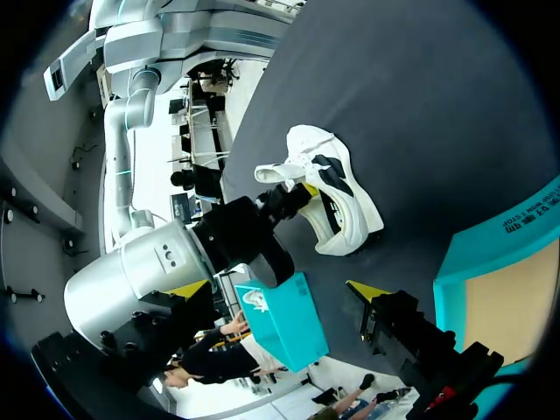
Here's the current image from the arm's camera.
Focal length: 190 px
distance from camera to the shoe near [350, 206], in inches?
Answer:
10.8
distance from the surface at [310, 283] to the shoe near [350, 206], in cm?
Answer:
32.0
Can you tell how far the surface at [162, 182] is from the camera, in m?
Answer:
3.084
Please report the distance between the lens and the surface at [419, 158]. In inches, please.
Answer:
8.1
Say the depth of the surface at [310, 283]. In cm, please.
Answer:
50.9
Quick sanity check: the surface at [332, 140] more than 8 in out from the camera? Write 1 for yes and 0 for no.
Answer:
1
